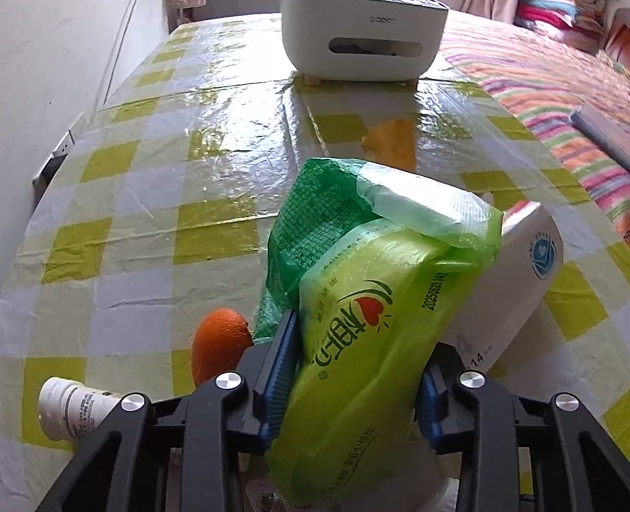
Prompt: what depth is the checked table at <145, 191> at
Reply in plain English.
Response: That's 0.232 m.

Prompt: For the log: distance between the checked table at <145, 191> and the green tissue pack at <373, 334>? Reply in plain English.
Response: It comes to 0.222 m.

Prompt: depth from camera for the green tissue pack at <373, 334>
Reply in plain English.
Response: The green tissue pack at <373, 334> sits about 0.087 m away.

Prompt: Find the depth of the surface at <134, 1>. Reply in plain English.
Response: Its depth is about 0.707 m.

Prompt: Estimate the camera's range to the surface at <244, 449>. Reply in plain English.
Response: I'd estimate 0.069 m.

Prompt: From where this photo was taken, how far away is the surface at <235, 9>? Reply in plain English.
Response: 1.440 m.

Prompt: Measured from the camera, is the surface at <551, 193> farther than the surface at <380, 270>?
Response: yes

Prompt: what depth is the surface at <418, 322> at
Reply in plain English.
Response: 0.087 m or so.

